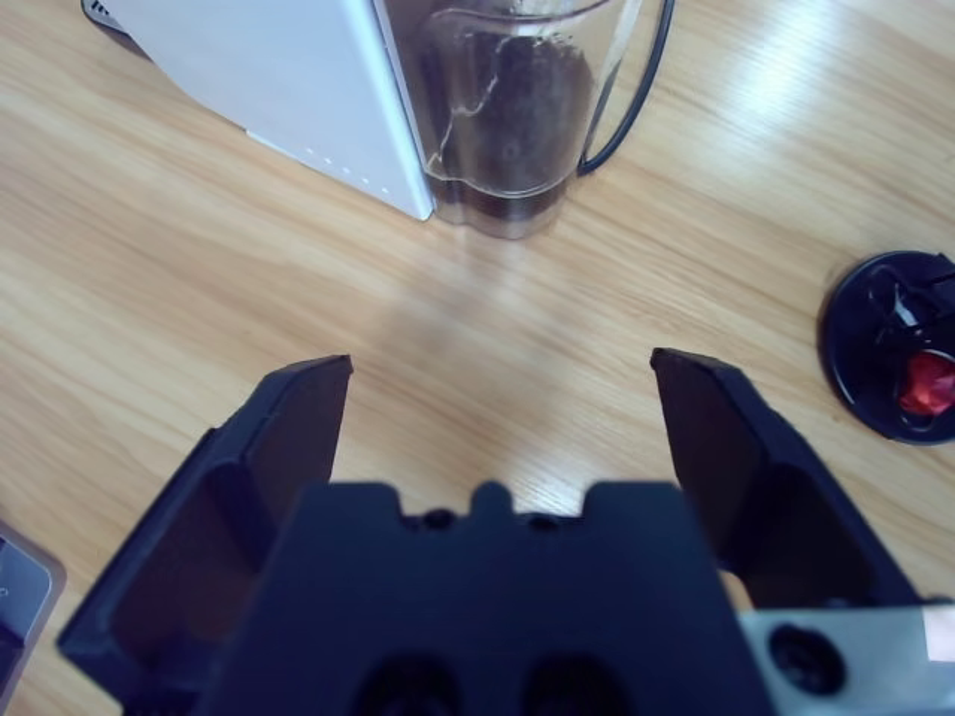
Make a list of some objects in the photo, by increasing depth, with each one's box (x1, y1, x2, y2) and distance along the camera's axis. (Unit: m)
1. clear plastic water tank: [379, 0, 639, 239]; 0.147 m
2. white appliance: [107, 0, 434, 219]; 0.171 m
3. red wrapped candy: [898, 351, 955, 416]; 0.208 m
4. black cable: [577, 0, 676, 176]; 0.254 m

